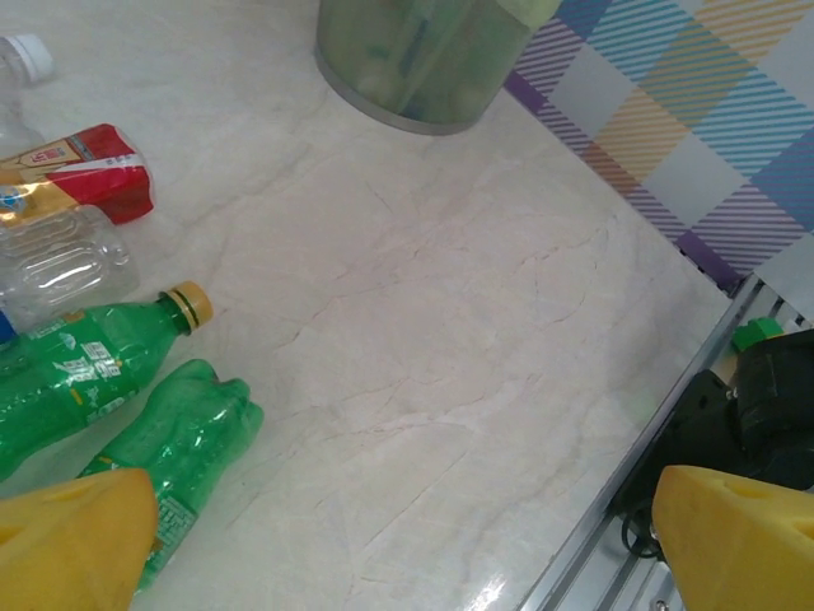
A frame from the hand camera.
Q: To get the capped green bottle at [89, 369] centred in the shot as soon as possible, should the camera turn left or right?
A: Left.
Q: Is a leftward sweep from the image centre the one that risks meeting the crushed green bottle at [178, 446]?
A: Yes.
Q: Hit the crushed green bottle at [178, 446] sideways toward the nearest side edge of the frame. Which way is that, right or left?
A: Left.
